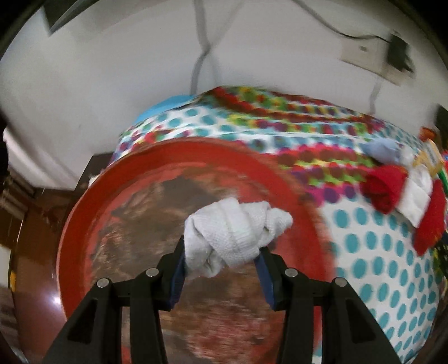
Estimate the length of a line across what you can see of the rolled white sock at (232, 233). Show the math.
Real size ≈ 4.2 cm
Endpoints: (219, 200), (245, 263)
Size in pixels = √((245 − 219)² + (263 − 200)²) = 68 px
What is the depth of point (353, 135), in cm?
23.5
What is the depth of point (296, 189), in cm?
15.5
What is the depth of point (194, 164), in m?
0.234
